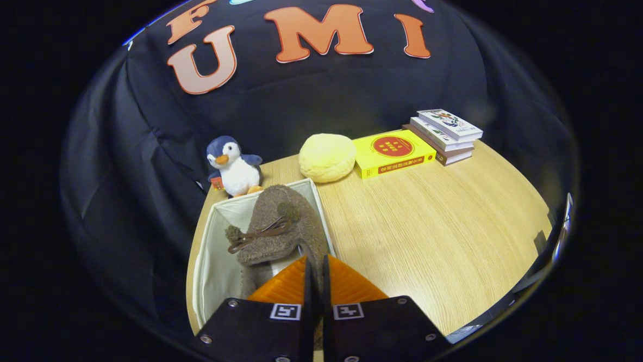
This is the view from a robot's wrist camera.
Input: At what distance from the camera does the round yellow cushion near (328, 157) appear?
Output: Approximately 44.9 centimetres.
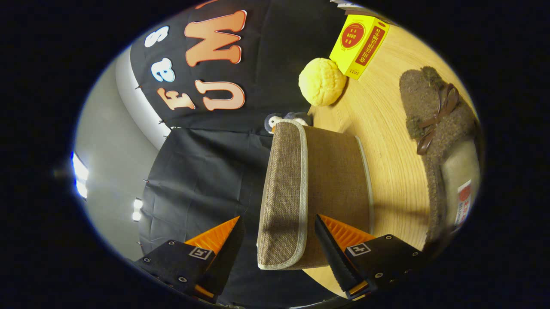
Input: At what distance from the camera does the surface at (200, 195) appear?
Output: Approximately 88.9 centimetres.
